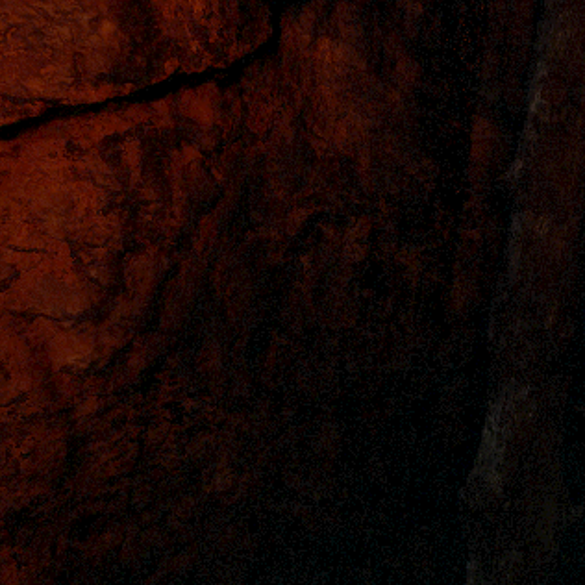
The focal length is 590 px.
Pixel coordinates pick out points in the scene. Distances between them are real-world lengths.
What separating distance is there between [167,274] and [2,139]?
1.88ft

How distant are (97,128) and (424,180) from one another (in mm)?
1371

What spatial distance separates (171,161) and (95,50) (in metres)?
0.37

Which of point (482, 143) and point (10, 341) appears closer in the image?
point (10, 341)

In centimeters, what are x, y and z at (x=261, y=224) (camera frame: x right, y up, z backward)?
(-10, 26, -229)

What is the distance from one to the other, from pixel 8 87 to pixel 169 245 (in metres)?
0.60

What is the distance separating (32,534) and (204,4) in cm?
169

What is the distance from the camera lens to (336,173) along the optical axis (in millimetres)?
2440

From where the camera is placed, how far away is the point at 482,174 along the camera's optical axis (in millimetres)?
2639

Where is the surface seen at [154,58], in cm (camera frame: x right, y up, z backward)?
(-41, 73, -192)

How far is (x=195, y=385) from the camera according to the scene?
2126 mm

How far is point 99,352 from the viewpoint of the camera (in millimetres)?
1848

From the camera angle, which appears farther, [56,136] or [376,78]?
[376,78]

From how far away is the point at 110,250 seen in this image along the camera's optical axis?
6.05 feet

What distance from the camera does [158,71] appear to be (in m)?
1.92

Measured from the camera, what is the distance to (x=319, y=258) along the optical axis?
7.92ft

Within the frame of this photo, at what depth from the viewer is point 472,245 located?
2592 mm

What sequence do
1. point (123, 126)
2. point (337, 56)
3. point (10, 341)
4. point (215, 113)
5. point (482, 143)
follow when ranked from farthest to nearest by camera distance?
point (482, 143) → point (337, 56) → point (215, 113) → point (123, 126) → point (10, 341)

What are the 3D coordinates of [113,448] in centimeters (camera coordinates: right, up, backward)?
(-53, -48, -194)

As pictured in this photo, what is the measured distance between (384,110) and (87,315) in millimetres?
1493

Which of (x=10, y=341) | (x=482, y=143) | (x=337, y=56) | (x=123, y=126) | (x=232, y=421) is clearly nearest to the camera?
(x=10, y=341)

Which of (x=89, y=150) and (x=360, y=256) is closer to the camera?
(x=89, y=150)

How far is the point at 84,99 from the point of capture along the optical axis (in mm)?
1819
